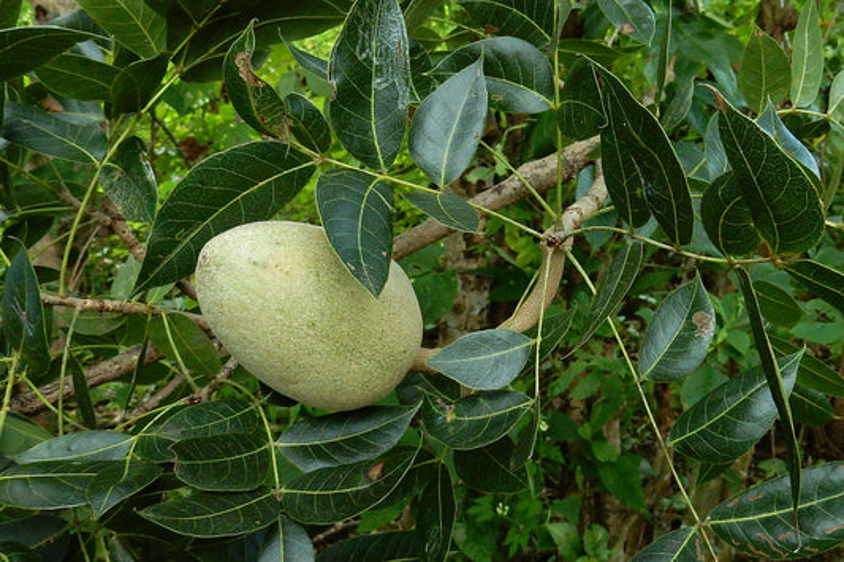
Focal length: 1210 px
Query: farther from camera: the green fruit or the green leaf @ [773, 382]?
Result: the green fruit
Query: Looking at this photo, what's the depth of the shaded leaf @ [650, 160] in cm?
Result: roughly 51.4 cm
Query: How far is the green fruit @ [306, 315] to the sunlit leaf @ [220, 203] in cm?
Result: roughly 6.9 cm
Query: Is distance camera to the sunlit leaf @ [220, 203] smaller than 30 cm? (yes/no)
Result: no
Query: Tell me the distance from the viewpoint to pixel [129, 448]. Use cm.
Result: roughly 60.3 cm
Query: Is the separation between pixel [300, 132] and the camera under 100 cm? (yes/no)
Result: yes
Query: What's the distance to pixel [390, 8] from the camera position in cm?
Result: roughly 55.5 cm
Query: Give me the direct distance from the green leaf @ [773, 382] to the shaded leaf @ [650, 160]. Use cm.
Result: roughly 10.7 cm
